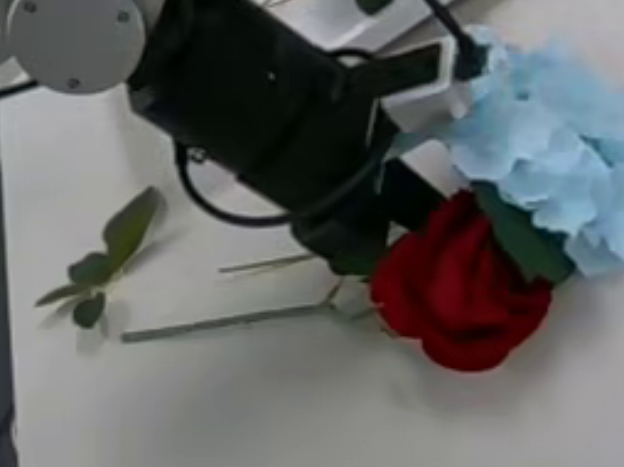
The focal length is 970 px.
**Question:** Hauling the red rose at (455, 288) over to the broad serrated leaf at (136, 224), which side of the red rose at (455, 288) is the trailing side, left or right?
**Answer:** Right.

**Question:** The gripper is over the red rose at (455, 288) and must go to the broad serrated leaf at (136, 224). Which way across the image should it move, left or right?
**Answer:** Left.

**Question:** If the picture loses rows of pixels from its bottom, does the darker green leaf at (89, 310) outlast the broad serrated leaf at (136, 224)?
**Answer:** No.

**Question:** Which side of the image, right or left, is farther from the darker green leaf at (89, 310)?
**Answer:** Right.

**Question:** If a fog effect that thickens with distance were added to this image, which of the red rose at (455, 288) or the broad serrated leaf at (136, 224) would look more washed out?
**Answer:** The broad serrated leaf.

